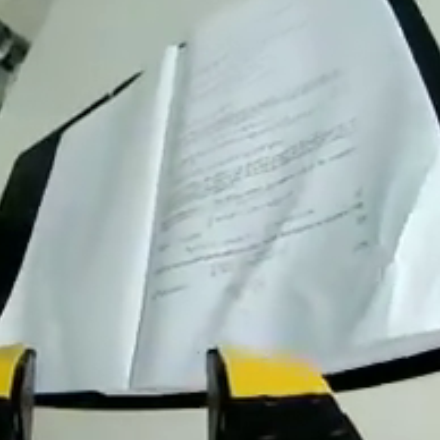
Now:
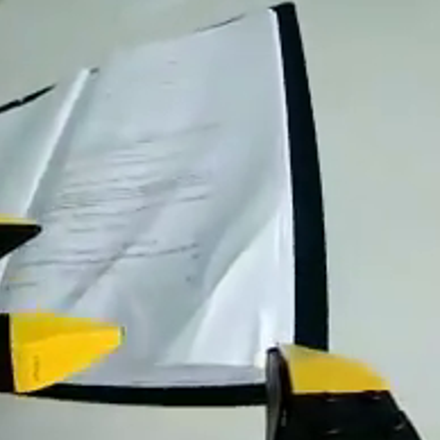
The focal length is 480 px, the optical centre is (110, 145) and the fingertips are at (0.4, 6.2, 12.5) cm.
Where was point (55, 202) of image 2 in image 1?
[184, 194]
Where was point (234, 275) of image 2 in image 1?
[413, 229]
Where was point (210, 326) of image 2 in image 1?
[402, 291]
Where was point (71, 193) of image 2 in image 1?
[199, 180]
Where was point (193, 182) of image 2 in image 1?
[334, 138]
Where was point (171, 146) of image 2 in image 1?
[294, 105]
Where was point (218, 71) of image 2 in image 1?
[319, 15]
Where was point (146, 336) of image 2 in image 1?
[328, 318]
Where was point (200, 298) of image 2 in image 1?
[382, 262]
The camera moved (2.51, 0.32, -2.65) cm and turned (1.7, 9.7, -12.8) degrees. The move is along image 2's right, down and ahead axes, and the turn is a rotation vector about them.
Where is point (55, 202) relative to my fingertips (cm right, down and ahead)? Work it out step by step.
Same point in image 1: (184, 194)
Lens distortion: small
Without the rotation = (184, 194) rotated by (-1.7, -9.7, 12.8) degrees = (89, 214)
Shift in x = 89 - 55 = 34 px
Pixels from centre = 89 - 110 = -21 px
Depth = (focal length * move right - pixels from centre * move ahead) / shift = (480 * 2.51 - (-21) * (-2.65)) / 34 = (1204.8 - 55.65) / 34 = 1149.15 / 34 = 33.8 cm
Right of the camera = (x - centre x) * depth / focal length = (55 - 110) * 33.8 / 480 = -3.9 cm
Down from the camera = (y - centre y) * depth / focal length = (202 - 145) * 33.8 / 480 = 4.0 cm
From the fingertips = (right, down, depth) - fingertips = (-3.9, 4.0, 33.8) - (0.4, 6.2, 12.5) = (-4.3, -2.2, 21.3) cm
Between the fingers? no
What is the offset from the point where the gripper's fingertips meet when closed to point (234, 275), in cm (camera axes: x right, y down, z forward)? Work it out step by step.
Same point in image 1: (413, 229)
Lens distortion: too large to triangulate
Depth by eye ~ 20.1 cm
Right of the camera ~ 5.5 cm
Down from the camera ~ 5.7 cm
From the fingertips = (right, down, depth) - fingertips = (5.5, 5.7, 20.1) - (0.4, 6.2, 12.5) = (5.1, -0.5, 7.6) cm
Between the fingers? no
